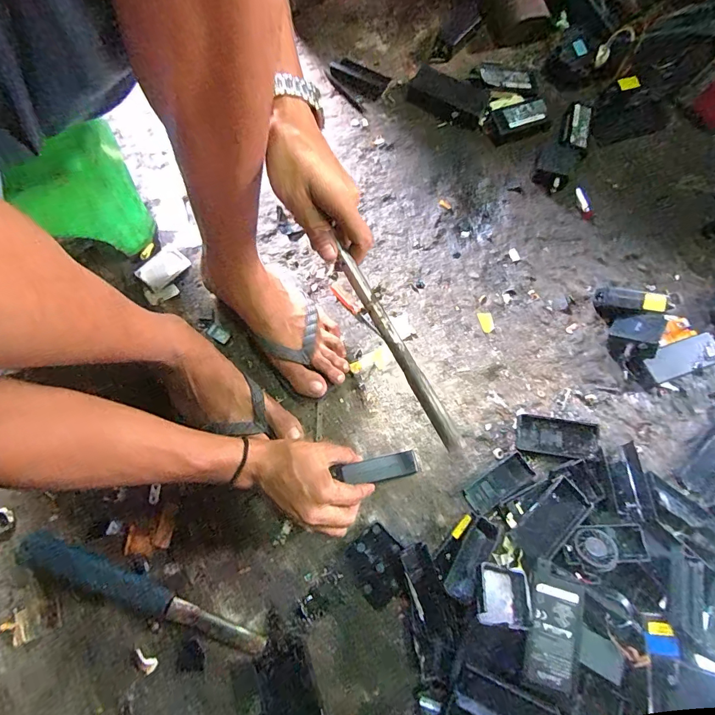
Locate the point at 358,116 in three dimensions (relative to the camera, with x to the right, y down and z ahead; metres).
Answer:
(0.001, -0.394, 0.652)

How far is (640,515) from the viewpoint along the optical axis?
0.476m

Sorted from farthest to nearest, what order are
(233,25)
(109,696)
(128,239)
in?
(128,239), (109,696), (233,25)

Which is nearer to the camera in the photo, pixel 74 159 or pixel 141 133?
pixel 74 159

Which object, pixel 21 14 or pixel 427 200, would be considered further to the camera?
pixel 427 200

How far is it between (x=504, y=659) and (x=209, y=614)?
1.056 feet

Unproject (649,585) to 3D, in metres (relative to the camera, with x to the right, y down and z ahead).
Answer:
(0.332, 0.259, 0.450)

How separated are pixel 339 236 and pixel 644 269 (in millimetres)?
495

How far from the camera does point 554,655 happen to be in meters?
0.388

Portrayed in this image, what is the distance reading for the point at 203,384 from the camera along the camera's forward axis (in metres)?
0.457

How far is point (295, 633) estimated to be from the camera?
1.480 feet

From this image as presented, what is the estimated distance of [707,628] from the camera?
1.379ft

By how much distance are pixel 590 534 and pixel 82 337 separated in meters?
0.539

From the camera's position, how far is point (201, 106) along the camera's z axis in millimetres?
283

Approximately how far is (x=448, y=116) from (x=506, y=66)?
153mm

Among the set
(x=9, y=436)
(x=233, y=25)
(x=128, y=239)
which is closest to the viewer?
(x=233, y=25)

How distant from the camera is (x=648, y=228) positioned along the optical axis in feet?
2.035

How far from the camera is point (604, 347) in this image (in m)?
0.561

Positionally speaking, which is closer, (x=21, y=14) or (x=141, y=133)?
(x=21, y=14)

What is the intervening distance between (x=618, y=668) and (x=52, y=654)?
0.595 meters

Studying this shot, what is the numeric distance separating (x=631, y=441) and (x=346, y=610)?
0.420 metres

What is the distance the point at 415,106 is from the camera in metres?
0.662

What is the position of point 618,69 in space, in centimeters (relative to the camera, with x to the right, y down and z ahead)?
(41.7, -46.1, 63.7)
